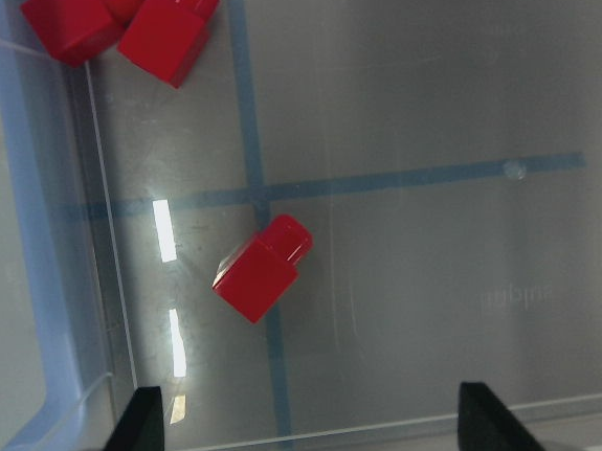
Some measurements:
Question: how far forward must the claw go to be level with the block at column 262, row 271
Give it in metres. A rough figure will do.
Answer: 0.10

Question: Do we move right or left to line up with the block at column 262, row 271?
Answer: left

